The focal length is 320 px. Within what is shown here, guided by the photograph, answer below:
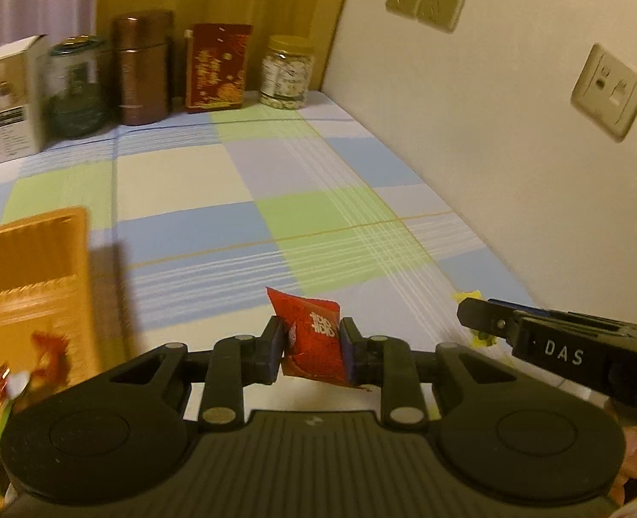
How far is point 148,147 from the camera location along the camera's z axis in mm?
418

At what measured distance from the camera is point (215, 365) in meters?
0.083

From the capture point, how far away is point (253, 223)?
360 millimetres

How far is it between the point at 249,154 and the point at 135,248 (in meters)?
0.231

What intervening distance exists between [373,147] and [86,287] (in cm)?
50.9

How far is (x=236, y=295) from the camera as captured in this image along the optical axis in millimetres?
292

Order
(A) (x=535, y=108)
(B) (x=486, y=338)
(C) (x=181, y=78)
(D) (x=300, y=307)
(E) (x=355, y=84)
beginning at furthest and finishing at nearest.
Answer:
1. (E) (x=355, y=84)
2. (C) (x=181, y=78)
3. (A) (x=535, y=108)
4. (B) (x=486, y=338)
5. (D) (x=300, y=307)

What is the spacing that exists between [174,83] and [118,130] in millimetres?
153

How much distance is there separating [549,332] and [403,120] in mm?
495

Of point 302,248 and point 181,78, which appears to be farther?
point 181,78

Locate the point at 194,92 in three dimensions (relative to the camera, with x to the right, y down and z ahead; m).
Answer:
(-0.216, -0.289, 0.476)

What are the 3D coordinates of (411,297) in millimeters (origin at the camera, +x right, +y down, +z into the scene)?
(101, 42, 338)

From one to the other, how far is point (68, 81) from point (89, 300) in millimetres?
404

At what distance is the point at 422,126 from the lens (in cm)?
49.1

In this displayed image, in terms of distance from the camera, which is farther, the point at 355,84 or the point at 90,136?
the point at 355,84

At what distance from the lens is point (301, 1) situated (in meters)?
0.502

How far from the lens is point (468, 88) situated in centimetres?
39.0

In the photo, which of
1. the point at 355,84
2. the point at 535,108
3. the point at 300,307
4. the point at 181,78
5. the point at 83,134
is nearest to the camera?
the point at 300,307

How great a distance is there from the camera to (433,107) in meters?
0.458

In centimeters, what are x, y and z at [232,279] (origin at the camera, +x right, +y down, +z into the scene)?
(-8.3, 2.0, 30.4)

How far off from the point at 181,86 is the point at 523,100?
22.85 inches

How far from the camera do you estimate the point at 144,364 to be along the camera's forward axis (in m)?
0.080

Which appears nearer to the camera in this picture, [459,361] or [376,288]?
[459,361]
